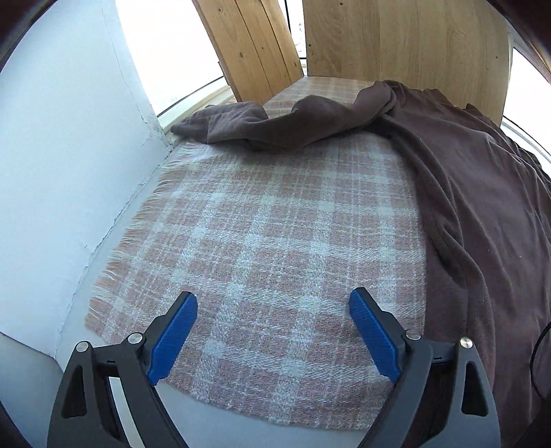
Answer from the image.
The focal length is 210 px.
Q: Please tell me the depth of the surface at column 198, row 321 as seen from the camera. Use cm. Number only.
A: 10.9
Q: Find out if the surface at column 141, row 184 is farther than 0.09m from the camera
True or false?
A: True.
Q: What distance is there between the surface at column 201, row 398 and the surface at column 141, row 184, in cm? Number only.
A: 21.1
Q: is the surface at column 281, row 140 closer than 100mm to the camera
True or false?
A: False.
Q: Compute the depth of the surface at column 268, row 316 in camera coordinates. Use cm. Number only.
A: 10.7
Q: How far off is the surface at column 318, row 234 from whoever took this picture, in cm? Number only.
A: 13.2
